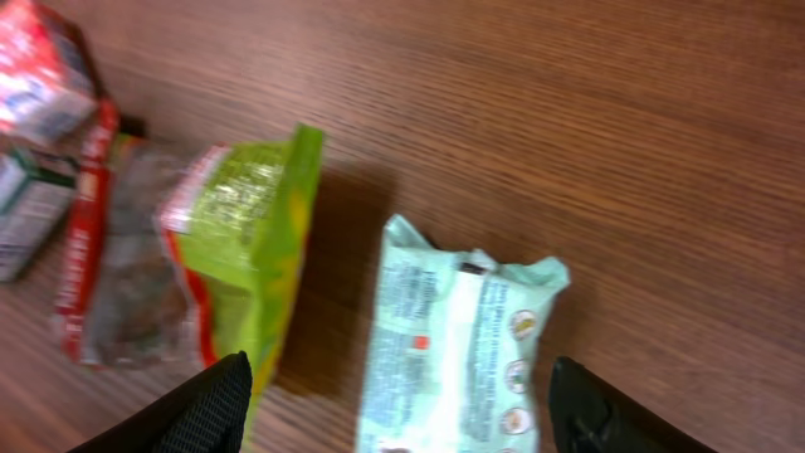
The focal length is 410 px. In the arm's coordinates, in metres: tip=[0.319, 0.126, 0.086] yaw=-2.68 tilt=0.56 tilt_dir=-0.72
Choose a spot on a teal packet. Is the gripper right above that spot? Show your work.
Teal packet: at (462, 306)
Spot straight below the gripper: (438, 328)
Error right in the image ≈ 0.009 m
Error up in the image ≈ 0.009 m
Image right, in the arm's axes = (cos(yaw), sin(yaw)) = (cos(-2.68), sin(-2.68)) = (-0.895, -0.445)
Image up, in the arm's axes = (-sin(yaw), cos(yaw)) = (0.445, -0.895)
Move = error right · image right + error up · image up = 0.009 · (-0.895, -0.445) + 0.009 · (0.445, -0.895) = (-0.004, -0.012) m
Goal = tip + move = (0.319, 0.126) + (-0.004, -0.012) = (0.315, 0.114) m
Distance to move = √((-0.004)² + (-0.012)²) = 0.013 m
Lined up (within 0.02 m)? 0.013 < 0.02, so yes
